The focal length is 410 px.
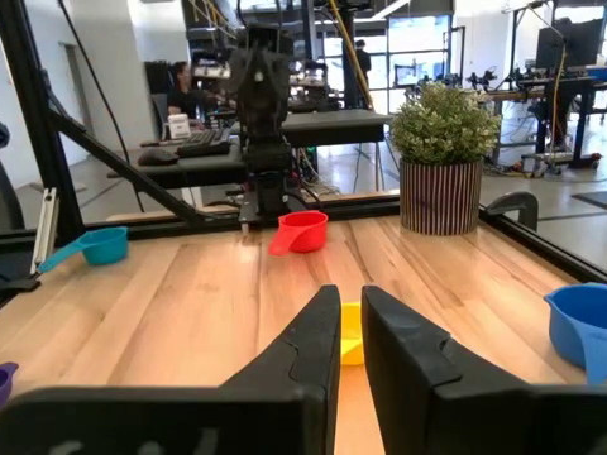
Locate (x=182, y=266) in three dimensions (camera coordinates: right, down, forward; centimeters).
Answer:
(-18.2, 5.8, 62.4)

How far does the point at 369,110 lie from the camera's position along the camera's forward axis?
136.4 centimetres

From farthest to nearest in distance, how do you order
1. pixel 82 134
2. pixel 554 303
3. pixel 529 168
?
1. pixel 529 168
2. pixel 82 134
3. pixel 554 303

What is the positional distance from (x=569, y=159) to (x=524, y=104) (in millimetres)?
937

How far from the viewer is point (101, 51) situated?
16.352ft

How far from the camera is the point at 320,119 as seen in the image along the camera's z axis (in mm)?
1159

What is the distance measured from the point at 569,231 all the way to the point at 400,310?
351.0cm

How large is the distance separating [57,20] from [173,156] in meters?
4.71

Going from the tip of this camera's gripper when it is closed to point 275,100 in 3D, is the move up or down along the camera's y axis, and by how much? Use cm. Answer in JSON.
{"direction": "up", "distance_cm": 19.1}

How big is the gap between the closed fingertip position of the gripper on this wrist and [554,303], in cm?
32.9

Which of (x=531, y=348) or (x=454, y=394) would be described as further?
(x=531, y=348)

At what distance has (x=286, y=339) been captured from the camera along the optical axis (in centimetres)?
7.3

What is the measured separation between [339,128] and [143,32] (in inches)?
190.89

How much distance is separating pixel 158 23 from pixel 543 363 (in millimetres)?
5621

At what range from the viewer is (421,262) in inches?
22.41

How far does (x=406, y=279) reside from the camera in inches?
20.60

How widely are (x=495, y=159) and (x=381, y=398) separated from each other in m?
5.83

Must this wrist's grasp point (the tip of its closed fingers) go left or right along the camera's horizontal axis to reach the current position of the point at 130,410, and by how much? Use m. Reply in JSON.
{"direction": "left", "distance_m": 0.028}

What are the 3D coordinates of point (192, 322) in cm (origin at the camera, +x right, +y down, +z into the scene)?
(-12.5, 10.8, 46.7)

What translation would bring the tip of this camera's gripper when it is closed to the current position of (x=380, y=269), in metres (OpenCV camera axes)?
(0.091, 0.039, 0.448)

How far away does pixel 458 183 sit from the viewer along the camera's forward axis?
628mm

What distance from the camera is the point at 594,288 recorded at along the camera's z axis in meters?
0.37

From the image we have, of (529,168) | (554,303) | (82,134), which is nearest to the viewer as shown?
(554,303)

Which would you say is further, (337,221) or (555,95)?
(555,95)

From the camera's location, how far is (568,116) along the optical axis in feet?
15.71

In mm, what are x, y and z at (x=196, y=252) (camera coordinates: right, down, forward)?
(-173, 40, 670)

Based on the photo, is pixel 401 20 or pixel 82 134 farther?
pixel 401 20
